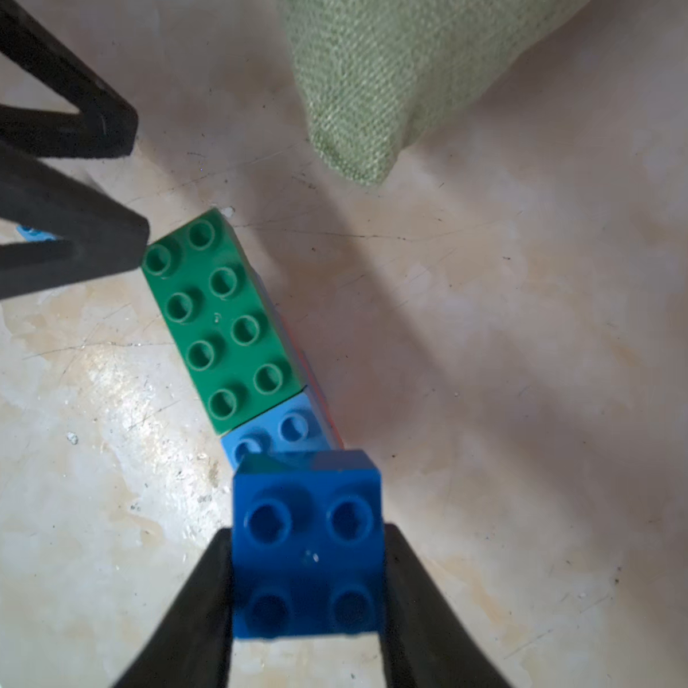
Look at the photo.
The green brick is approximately three centimetres in width.
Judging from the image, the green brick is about seven centimetres long.
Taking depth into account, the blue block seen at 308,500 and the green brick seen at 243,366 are six centimetres apart.
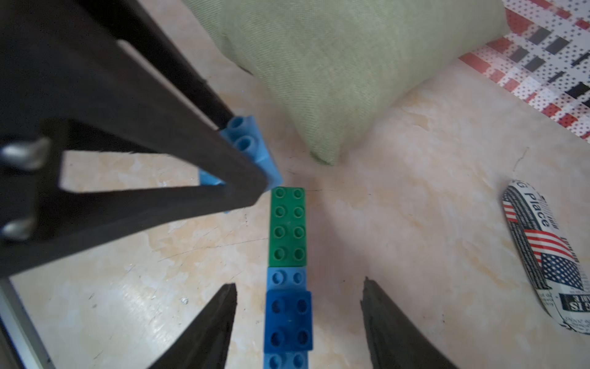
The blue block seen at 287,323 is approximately three centimetres in width.
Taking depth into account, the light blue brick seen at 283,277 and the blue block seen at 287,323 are three centimetres apart.
